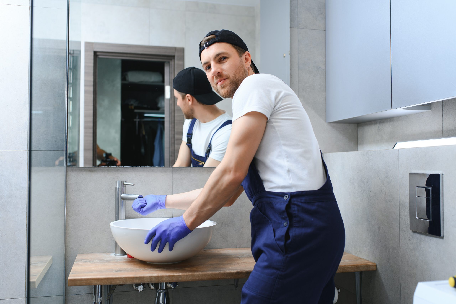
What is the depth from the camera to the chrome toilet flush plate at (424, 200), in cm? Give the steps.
Edge pixels: (426, 172), (426, 234)
True span parallel to the image plane ≈ 20.6 cm
Span in pixels = 234 - 172 = 62 px
Focal length ≈ 340 px
Depth = focal length · true span / span in pixels = 340 · 20.6 / 62 = 113.0 cm
